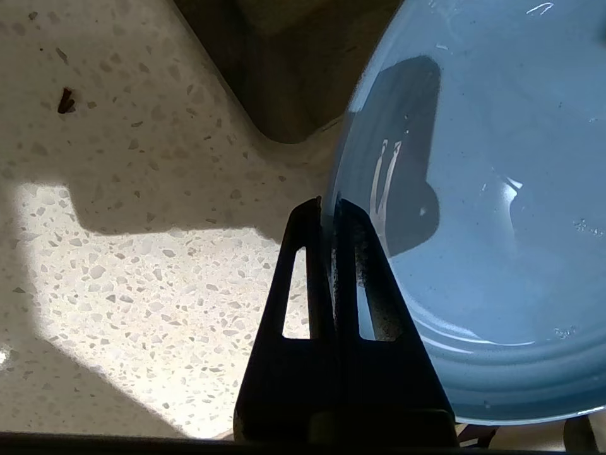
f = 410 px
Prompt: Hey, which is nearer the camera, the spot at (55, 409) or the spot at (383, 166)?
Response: The spot at (383, 166).

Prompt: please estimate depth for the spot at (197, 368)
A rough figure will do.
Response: 18 cm.

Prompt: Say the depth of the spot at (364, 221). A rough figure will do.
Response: 12 cm.

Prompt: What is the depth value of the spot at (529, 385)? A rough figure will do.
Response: 19 cm.

